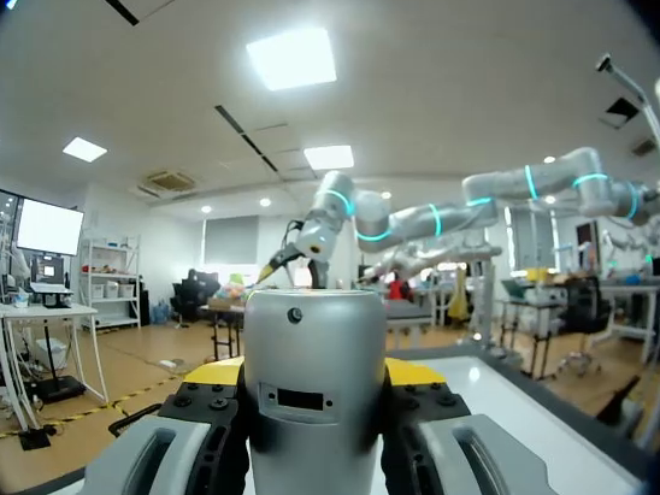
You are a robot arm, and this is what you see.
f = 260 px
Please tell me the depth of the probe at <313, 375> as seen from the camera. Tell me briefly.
Somewhere near 7 cm.
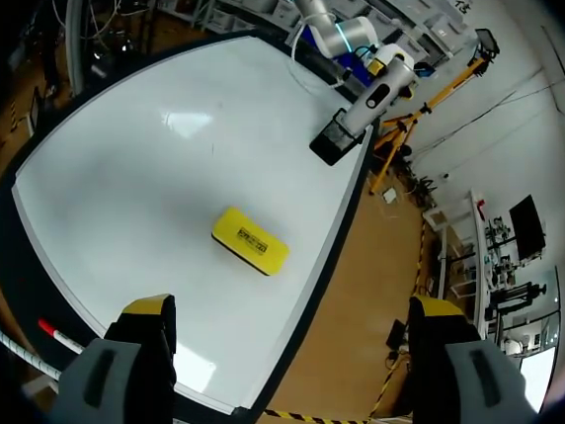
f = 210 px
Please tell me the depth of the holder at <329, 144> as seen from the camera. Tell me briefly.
Somewhere near 42 cm.
